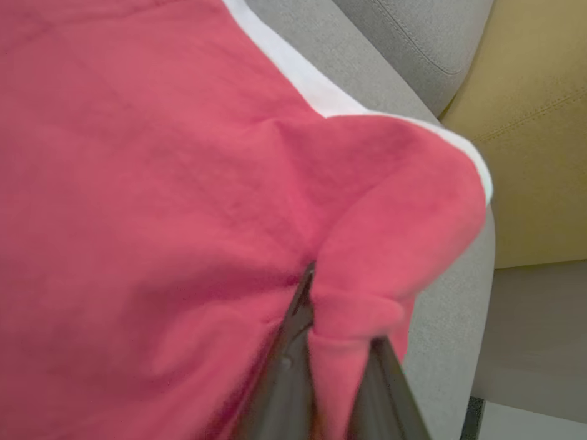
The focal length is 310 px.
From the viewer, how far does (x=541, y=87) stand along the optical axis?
33.6 cm

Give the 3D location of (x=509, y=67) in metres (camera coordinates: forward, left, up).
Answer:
(0.410, -0.301, 0.215)

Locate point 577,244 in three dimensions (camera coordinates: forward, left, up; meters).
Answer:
(0.386, -0.401, -0.033)

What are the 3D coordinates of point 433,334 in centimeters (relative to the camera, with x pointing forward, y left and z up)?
(23.4, -11.4, -9.3)

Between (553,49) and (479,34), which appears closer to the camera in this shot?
(553,49)

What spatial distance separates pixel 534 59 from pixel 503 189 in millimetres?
171

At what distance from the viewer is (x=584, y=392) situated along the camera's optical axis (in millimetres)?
357

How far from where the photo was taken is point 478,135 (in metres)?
0.39

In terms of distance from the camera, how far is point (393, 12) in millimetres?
378

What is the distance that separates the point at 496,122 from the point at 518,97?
0.121ft

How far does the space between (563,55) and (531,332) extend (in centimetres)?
39.9

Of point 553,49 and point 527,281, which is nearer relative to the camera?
point 553,49

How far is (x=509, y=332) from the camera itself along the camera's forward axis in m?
0.47

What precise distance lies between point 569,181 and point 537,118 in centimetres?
8.6

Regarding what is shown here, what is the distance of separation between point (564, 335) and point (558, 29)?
1.408ft

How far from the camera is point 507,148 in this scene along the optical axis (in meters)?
0.36

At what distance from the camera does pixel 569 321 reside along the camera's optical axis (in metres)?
0.41

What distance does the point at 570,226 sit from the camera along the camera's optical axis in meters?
0.37

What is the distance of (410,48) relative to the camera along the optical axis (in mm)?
389
